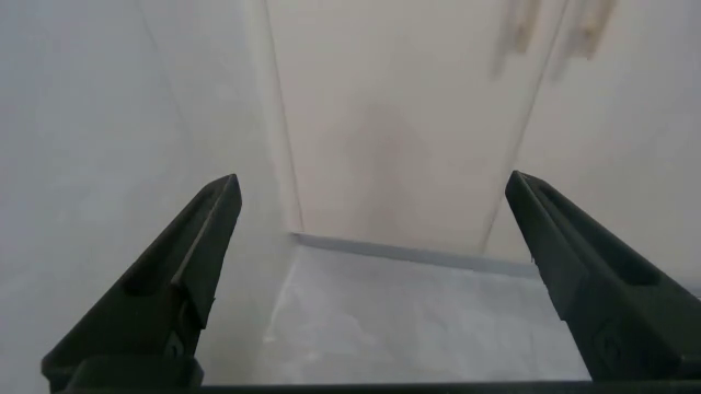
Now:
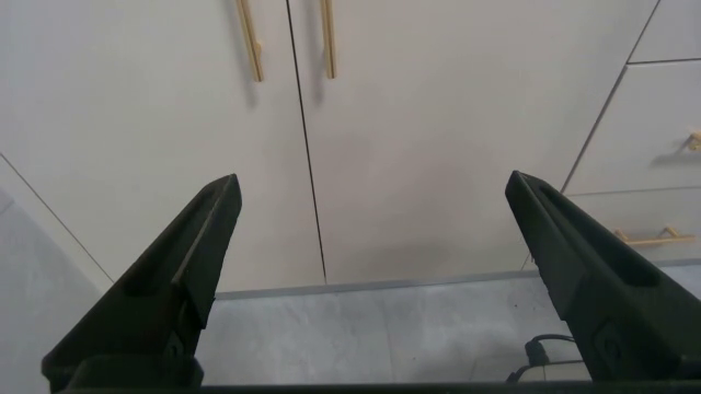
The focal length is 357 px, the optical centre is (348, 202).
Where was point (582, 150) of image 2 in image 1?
out of view
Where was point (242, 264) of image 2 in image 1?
[415, 225]
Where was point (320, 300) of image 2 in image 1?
[459, 277]
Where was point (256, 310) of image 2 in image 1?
[400, 274]
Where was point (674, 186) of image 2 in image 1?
out of view
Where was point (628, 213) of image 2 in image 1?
out of view
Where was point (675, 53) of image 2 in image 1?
out of view
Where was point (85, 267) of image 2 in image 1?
[288, 203]
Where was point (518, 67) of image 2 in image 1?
out of view
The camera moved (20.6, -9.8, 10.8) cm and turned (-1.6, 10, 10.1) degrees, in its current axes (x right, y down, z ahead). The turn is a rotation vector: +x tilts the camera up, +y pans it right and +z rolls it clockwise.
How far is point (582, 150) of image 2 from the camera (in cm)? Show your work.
Same point in image 1: out of view, so can't triangulate
Depth ~ 52.1 cm
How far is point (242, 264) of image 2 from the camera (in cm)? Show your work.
Same point in image 1: (415, 225)
Lens distortion: small
Without the rotation = (415, 225) rotated by (1.6, -10, -10.1) degrees = (354, 208)
Shift in x = 354 - 242 = 112 px
Pixels from centre = 354 - 348 = 6 px
Depth = (focal length * move right - pixels from centre * move ahead) / shift = (357 * 20.6 - 6 * 10.8) / 112 = (7354.2 - 64.8) / 112 = 7289.4 / 112 = 65.1 cm
